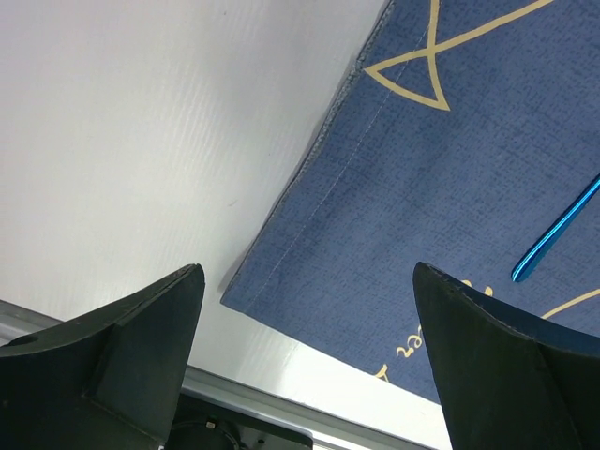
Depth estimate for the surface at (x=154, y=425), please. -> Relative to the camera, the surface at (x=154, y=425) sits at a depth of 10.3cm.
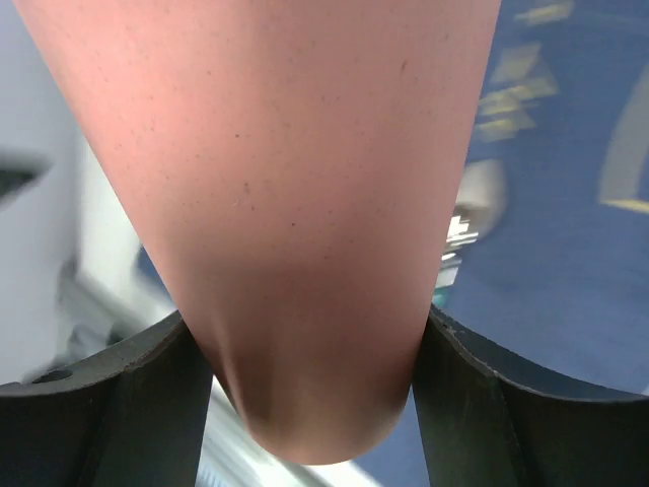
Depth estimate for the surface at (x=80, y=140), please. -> Relative to the camera, the surface at (x=80, y=140) sits at a depth of 59.4cm.
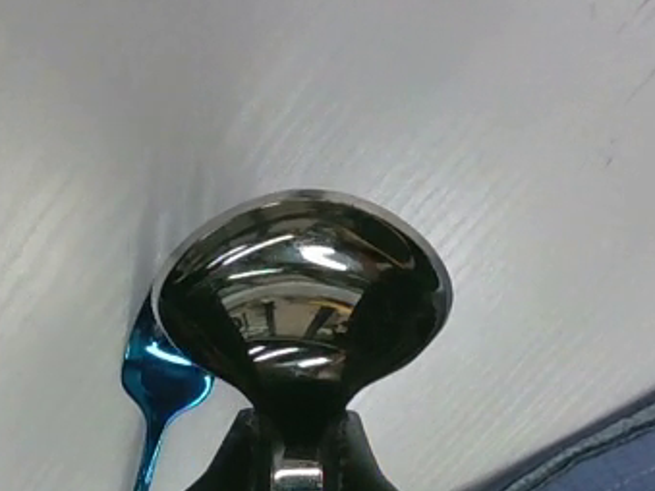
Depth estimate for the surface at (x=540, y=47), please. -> Relative to the camera, the surface at (x=540, y=47) sits at a depth of 17.7cm.
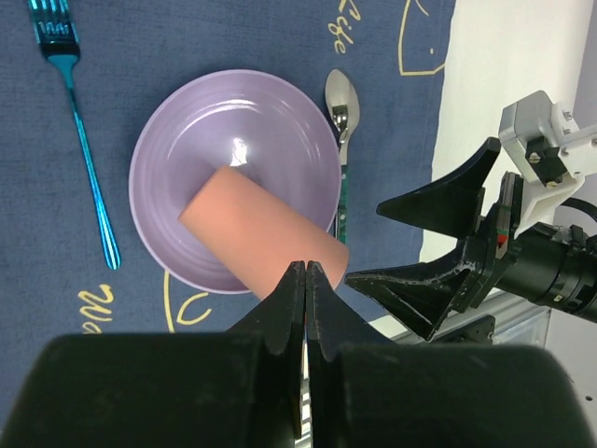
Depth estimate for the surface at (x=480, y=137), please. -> Relative to the camera, the surface at (x=480, y=137) sits at a depth of 50.8cm.
